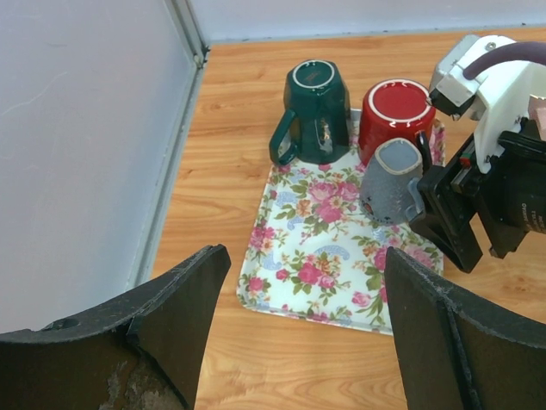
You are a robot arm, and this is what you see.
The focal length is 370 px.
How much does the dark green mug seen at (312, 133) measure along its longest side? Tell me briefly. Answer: 4.9 inches.
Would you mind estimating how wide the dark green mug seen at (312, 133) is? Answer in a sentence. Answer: I'd estimate 3.2 inches.
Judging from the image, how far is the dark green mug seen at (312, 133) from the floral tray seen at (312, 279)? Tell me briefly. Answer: Straight line: 6.8 inches.
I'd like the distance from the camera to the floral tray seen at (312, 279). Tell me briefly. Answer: Estimated at 16.2 inches.
